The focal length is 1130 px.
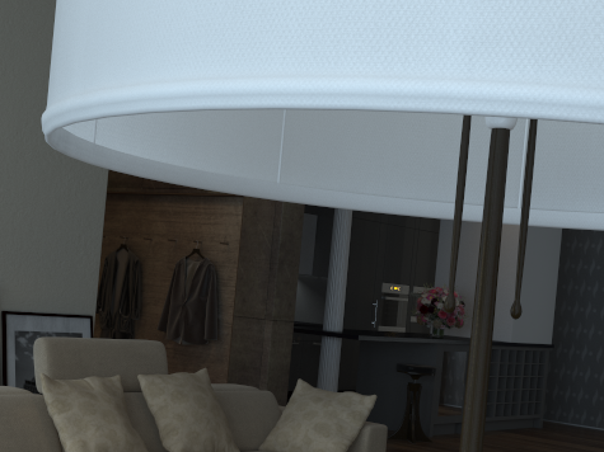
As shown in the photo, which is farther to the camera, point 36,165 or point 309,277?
point 309,277

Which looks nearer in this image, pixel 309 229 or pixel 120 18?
pixel 120 18

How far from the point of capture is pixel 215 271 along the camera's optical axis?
364 inches

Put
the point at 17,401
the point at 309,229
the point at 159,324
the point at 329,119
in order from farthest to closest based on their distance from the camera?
the point at 309,229
the point at 159,324
the point at 17,401
the point at 329,119

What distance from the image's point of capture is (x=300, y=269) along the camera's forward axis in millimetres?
13201

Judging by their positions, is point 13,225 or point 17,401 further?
point 13,225

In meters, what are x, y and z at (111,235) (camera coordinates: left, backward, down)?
(1.71, -10.08, 0.09)

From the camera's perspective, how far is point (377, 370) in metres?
11.1

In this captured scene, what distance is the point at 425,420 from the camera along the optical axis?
1065 cm

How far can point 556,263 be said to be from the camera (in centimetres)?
1241

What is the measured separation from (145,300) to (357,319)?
167 inches

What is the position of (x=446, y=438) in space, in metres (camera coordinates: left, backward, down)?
(-1.37, -10.61, 2.02)

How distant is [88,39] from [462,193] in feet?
1.04

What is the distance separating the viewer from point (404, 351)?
10879mm

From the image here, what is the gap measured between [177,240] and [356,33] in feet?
29.7

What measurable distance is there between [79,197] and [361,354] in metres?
4.73

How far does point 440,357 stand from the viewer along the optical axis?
10.7 m

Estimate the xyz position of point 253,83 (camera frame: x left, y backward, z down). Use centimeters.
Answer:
(3, -59, -7)

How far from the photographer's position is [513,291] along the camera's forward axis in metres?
11.7

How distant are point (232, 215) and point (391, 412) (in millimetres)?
2931

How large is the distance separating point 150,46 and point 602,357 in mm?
12912

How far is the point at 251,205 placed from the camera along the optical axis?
29.3 feet

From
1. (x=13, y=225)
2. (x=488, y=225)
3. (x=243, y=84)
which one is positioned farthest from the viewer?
(x=13, y=225)
